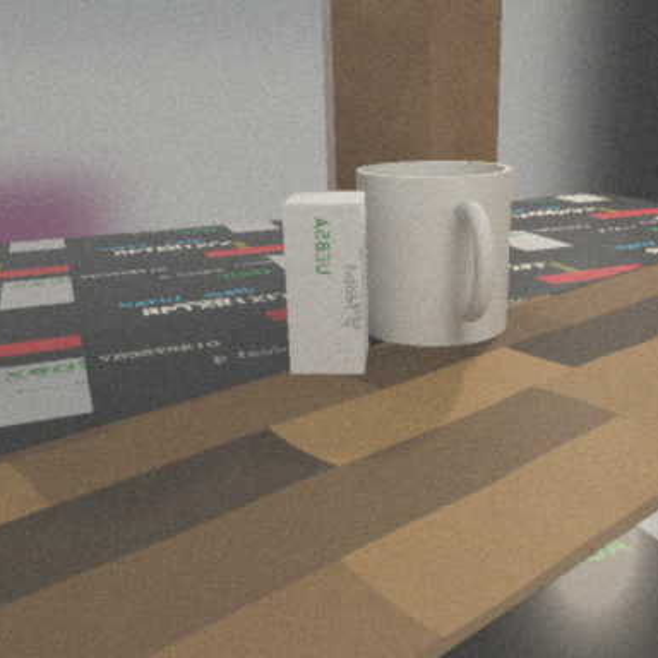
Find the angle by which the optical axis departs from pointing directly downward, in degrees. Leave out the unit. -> 72
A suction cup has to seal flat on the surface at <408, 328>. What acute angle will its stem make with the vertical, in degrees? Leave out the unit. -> 90
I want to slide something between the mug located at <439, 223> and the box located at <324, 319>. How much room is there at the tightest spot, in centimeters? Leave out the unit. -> 1.5
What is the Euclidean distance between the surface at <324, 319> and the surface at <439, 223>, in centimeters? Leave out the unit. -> 8.4
